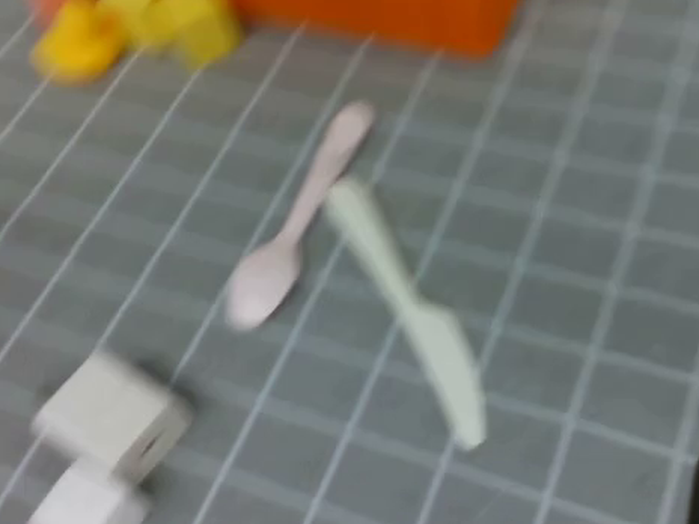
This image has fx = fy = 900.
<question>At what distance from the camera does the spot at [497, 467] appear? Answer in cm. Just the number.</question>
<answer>40.6</answer>
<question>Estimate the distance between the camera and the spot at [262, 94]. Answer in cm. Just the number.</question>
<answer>58.2</answer>
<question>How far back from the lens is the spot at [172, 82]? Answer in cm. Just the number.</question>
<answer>60.8</answer>
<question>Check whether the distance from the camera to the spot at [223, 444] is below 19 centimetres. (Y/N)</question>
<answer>N</answer>
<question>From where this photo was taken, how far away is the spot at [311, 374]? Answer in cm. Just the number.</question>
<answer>45.2</answer>
